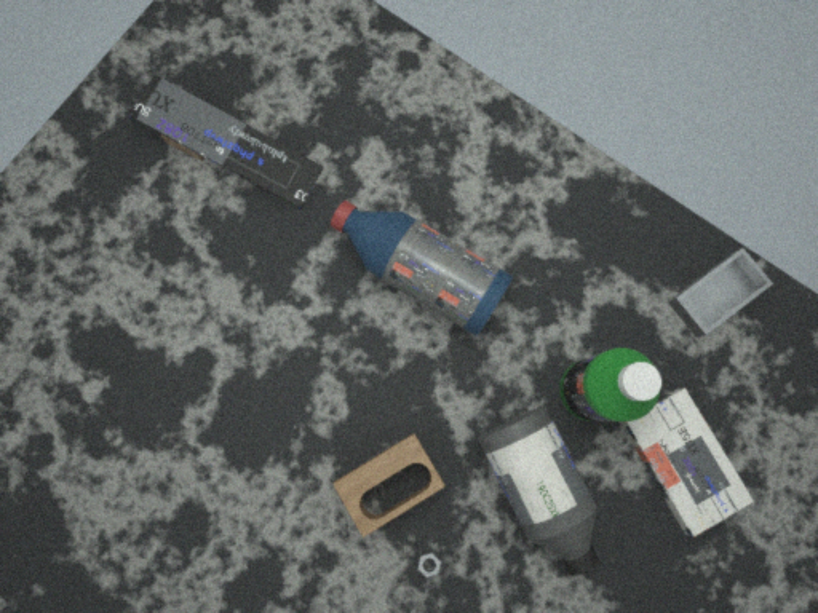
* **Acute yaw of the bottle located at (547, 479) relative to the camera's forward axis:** 27°
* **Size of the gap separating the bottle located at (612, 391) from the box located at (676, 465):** 1.0 cm
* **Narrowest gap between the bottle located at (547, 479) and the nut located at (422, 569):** 8.4 cm
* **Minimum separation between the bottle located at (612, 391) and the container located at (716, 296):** 8.9 cm
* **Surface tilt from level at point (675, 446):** 0°
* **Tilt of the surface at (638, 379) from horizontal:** 0°
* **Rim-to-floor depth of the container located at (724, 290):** 1.8 cm
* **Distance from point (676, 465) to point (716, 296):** 17.8 cm
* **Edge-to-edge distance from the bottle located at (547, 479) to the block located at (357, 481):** 4.7 cm
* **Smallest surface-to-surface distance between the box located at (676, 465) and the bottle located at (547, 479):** 6.8 cm
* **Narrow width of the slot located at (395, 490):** 2.8 cm
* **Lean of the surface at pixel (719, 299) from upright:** 89°
